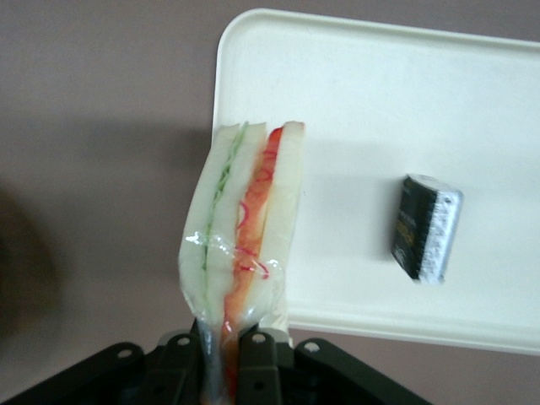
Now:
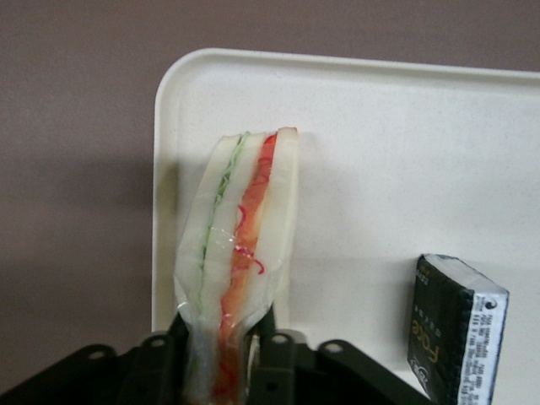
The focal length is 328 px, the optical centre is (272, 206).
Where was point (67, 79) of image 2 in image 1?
[147, 29]
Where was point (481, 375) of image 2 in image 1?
[438, 248]
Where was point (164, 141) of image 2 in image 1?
[221, 80]
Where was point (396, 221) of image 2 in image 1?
[391, 148]
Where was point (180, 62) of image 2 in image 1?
[237, 19]
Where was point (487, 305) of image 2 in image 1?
[446, 199]
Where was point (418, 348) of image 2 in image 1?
[398, 238]
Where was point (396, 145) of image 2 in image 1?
[394, 90]
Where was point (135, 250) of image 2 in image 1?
[195, 164]
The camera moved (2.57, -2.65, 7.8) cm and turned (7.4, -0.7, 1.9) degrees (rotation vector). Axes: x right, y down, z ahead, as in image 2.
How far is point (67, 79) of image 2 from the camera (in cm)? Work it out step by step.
In image 1: (147, 29)
Lens distortion: small
Corrected for the turn = (147, 29) rotated by (-7.4, 0.7, -1.9) degrees = (154, 85)
Parallax in x = 154 - 67 = 87 px
Pixels from centre = 154 - 272 = -118 px
Depth = (focal length · move right - pixels from centre · move ahead) / parallax = (328 · 2.57 - (-118) · 7.8) / 87 = (842.96 - (-920.4)) / 87 = 1763.36 / 87 = 20.3 cm
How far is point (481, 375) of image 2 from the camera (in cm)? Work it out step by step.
In image 1: (438, 248)
Lens distortion: small
Corrected for the turn = (438, 248) rotated by (-7.4, 0.7, -1.9) degrees = (449, 287)
Parallax in y = 287 - 375 = -88 px
Pixels from centre = 287 - 206 = 81 px
Depth = (focal length · move down - pixels from centre · move ahead) / parallax = (328 · (-2.65) - 81 · 7.8) / (-88) = (-869.2 - 631.8) / (-88) = -1501 / (-88) = 17.1 cm
